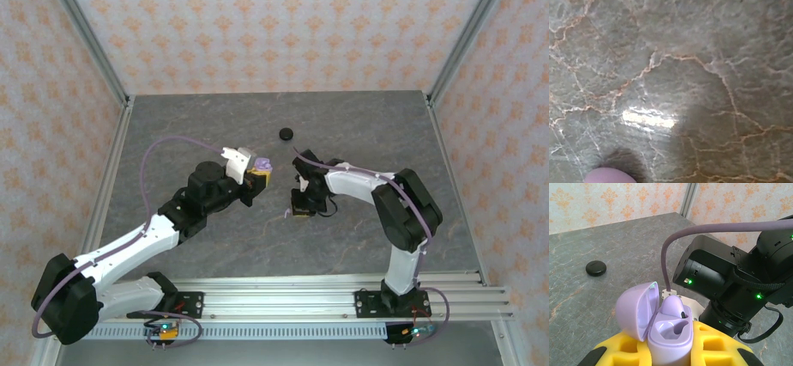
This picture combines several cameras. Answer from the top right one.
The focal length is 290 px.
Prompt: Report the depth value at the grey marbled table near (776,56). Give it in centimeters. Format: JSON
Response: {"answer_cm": 6.2}

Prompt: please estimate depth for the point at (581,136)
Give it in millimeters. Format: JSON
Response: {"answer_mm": 93}

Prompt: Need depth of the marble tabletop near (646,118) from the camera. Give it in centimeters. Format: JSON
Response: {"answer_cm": 8.1}

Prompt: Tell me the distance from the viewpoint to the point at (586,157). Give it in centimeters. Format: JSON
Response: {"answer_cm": 9.6}

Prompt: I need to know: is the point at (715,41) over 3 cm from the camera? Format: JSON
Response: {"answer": true}

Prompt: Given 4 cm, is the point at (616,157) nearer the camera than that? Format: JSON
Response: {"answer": false}

